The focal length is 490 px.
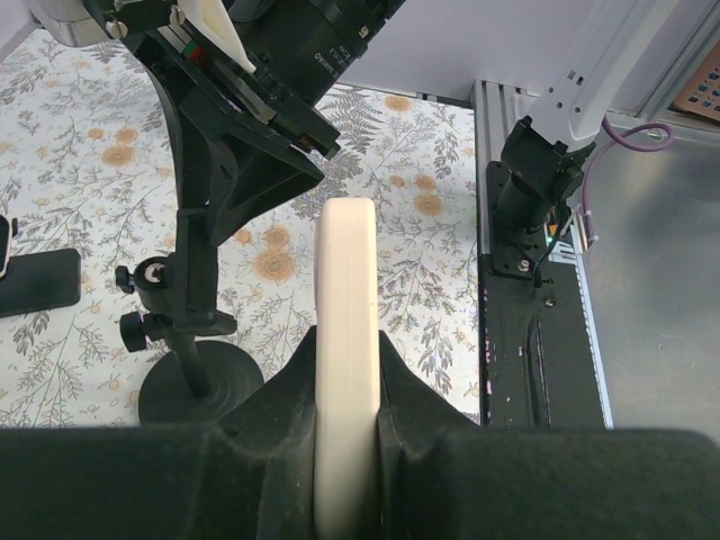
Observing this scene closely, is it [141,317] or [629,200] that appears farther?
[629,200]

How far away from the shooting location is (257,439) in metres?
0.069

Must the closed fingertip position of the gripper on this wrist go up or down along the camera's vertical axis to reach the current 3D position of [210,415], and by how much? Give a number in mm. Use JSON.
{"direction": "down", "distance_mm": 107}

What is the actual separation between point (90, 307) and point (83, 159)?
0.748ft

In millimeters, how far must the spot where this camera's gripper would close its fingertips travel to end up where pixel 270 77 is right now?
110

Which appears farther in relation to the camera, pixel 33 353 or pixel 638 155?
pixel 638 155

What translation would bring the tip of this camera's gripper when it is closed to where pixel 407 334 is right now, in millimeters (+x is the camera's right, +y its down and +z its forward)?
(54, 49, 368)

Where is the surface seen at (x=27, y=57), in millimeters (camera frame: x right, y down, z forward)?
(-495, -316, 714)

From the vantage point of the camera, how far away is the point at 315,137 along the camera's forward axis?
23.6cm

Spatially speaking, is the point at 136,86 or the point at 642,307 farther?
the point at 136,86

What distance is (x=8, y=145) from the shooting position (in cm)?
60.4

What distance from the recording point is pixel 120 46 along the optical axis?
75.9 centimetres

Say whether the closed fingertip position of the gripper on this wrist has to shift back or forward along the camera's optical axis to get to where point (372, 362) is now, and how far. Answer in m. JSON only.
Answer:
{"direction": "back", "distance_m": 0.060}

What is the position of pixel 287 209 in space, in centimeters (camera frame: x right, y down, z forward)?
(-9.0, -7.4, 60.0)

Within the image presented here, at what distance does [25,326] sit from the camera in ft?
1.528

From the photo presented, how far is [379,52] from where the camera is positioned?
0.808 metres

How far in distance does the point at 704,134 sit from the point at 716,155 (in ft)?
0.176

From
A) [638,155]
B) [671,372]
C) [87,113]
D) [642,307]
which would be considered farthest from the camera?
[638,155]

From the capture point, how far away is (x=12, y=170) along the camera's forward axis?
0.582m

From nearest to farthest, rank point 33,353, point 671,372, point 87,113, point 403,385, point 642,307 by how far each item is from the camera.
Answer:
point 403,385
point 33,353
point 671,372
point 642,307
point 87,113

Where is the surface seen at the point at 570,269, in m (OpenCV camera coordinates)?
(0.260, 0.000, 0.596)

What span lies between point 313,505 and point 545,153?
19.69 inches

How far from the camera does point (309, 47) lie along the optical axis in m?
0.211

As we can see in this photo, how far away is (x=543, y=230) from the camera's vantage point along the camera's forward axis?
2.027 feet

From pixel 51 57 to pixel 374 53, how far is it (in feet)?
1.633

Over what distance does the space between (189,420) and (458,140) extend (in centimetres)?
54.0

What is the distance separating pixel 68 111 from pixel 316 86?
588mm
